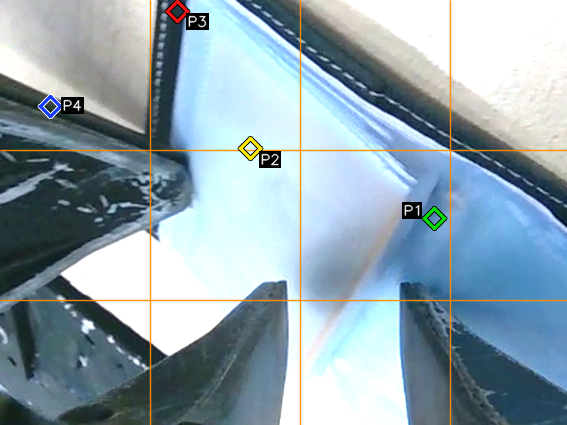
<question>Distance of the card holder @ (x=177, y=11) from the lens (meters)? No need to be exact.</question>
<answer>0.15 meters</answer>
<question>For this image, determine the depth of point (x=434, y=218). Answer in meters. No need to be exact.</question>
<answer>0.13 meters</answer>
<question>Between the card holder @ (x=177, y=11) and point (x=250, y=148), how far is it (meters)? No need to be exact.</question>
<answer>0.03 meters</answer>
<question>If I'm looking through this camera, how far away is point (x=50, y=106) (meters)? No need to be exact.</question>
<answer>0.15 meters</answer>
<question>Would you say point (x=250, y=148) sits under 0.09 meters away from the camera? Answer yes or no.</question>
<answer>No</answer>
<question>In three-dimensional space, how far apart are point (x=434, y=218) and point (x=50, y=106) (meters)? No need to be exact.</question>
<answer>0.09 meters</answer>
